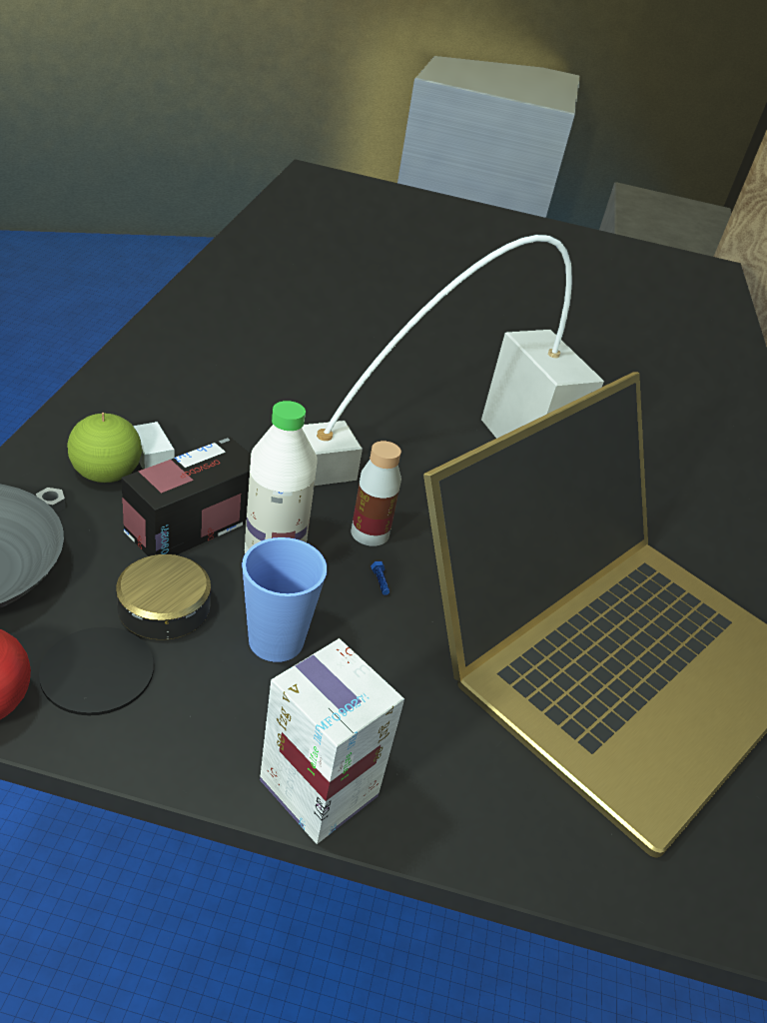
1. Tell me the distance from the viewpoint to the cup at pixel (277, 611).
73.1 cm
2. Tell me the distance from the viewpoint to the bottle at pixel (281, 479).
79.8 cm
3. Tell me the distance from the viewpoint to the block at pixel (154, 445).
96.1 cm
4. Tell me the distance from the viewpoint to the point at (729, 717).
80.4 cm
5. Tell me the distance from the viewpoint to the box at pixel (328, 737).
57.9 cm
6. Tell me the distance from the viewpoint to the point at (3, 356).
258.9 cm
